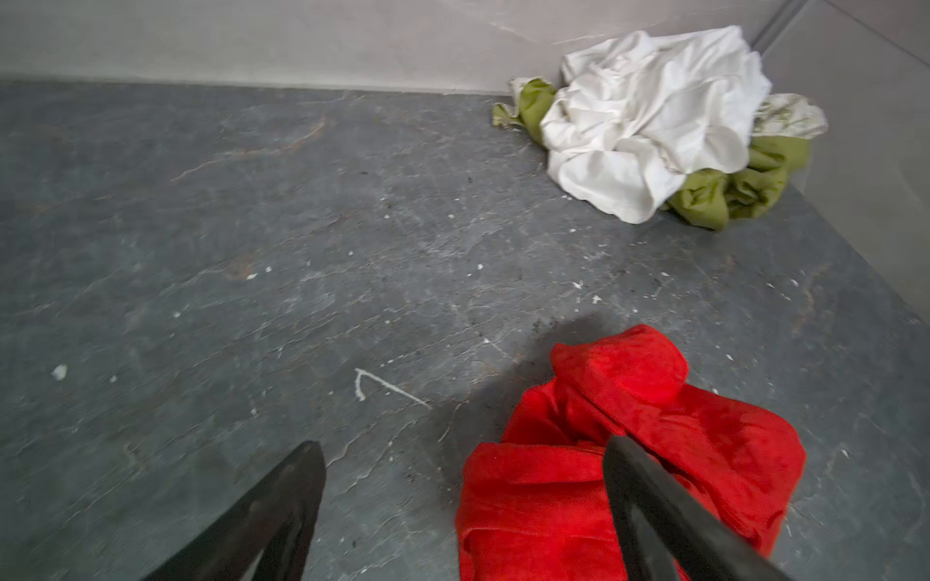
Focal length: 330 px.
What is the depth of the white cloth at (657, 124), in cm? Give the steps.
Actual size ≈ 22.0 cm
Edges: (626, 35), (679, 186)
Size in the image = √((679 − 626)² + (186 − 35)²) = 160 px
Depth = focal length × actual size / size in the image = 330 × 22.0 / 160 = 45.4 cm
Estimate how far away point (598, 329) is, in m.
0.343
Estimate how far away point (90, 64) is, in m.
0.385
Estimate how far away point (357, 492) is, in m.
0.231
